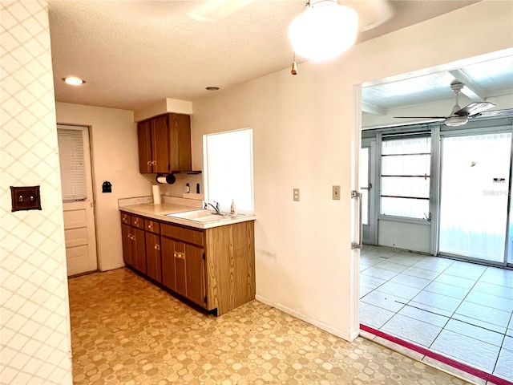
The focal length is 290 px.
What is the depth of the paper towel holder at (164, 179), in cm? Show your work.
Endpoints: (155, 179), (175, 179)
Physical span: about 29.9 cm
Span in pixels = 175 - 155 = 20 px
Distance = focal length * physical span / span in pixels = 290 * 29.9 / 20 = 433.6 cm
